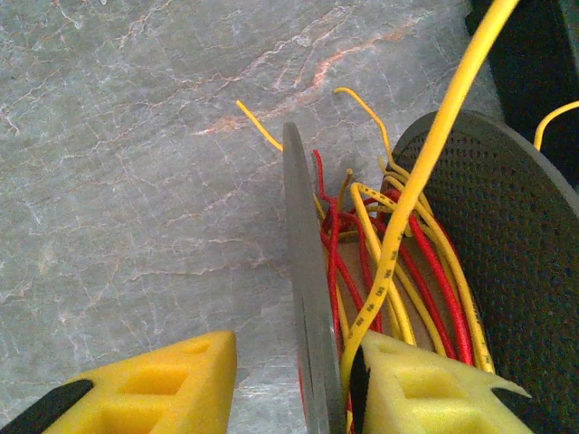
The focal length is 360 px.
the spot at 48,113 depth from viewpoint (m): 0.252
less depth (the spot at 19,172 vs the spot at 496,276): spot at 496,276
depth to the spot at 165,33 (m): 0.251
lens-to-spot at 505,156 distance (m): 0.107
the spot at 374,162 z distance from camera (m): 0.261
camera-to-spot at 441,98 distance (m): 0.260
